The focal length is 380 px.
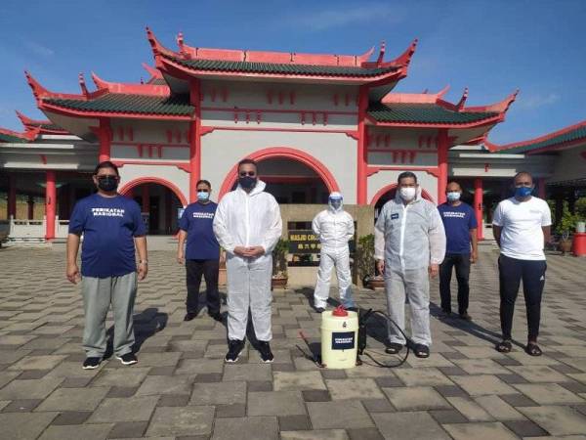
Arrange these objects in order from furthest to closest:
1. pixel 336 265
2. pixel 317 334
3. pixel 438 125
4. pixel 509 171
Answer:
pixel 509 171 > pixel 438 125 > pixel 336 265 > pixel 317 334

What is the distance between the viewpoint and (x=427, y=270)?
3.65 meters

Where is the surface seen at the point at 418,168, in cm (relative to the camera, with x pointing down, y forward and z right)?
(-188, 1391, 461)

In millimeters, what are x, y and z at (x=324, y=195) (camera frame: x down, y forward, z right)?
(-1228, 18656, 1565)

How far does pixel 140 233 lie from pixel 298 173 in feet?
38.2

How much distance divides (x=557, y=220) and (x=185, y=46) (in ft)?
64.5

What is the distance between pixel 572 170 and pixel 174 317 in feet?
58.2

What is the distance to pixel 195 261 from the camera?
4.78 m

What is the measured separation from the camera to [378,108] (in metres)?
14.2

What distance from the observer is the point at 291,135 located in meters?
12.9

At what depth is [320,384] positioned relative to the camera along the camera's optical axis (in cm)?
294

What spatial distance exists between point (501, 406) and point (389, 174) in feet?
38.2

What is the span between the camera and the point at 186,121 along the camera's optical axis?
12.8 m

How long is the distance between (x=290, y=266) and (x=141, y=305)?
9.36 feet

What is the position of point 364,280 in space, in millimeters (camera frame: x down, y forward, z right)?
(1170, 7371, 1398)

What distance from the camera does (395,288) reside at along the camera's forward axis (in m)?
3.69

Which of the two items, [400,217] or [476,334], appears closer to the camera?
[400,217]

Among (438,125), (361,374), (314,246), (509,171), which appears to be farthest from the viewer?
(509,171)

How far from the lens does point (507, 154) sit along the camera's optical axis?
662 inches

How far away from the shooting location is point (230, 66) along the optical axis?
39.5 ft

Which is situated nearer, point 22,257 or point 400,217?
point 400,217

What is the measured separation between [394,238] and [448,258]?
1.93 metres

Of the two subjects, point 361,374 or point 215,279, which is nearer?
point 361,374
